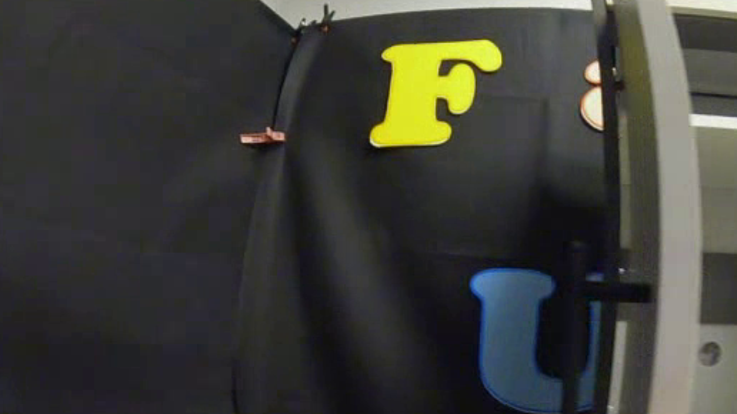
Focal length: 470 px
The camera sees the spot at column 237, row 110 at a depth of 98 centimeters.
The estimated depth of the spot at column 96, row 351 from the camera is 61 centimeters.
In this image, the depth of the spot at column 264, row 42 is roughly 106 centimeters.
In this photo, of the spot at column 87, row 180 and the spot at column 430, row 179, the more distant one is the spot at column 430, row 179.
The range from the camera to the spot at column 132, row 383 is 65 centimeters.
